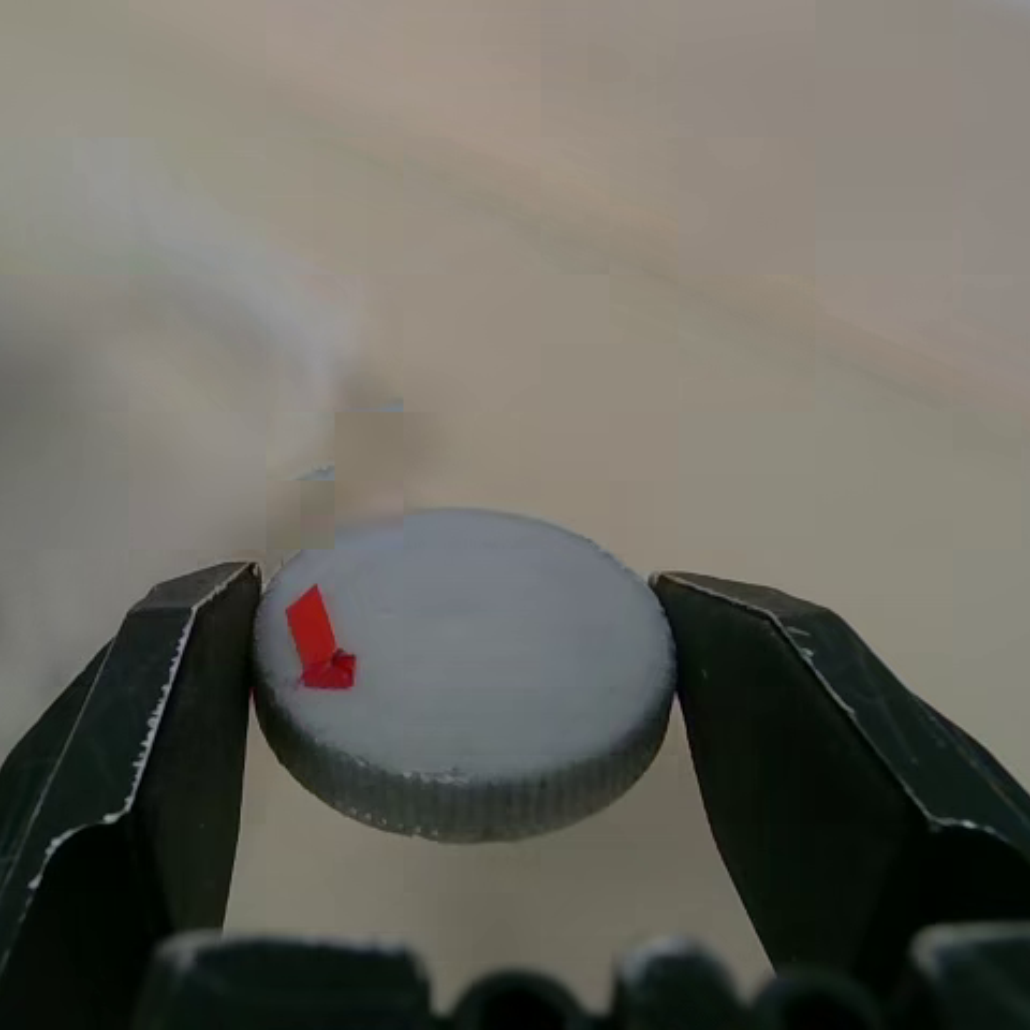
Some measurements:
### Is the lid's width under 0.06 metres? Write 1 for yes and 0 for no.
1

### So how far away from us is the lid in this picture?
0.085 metres

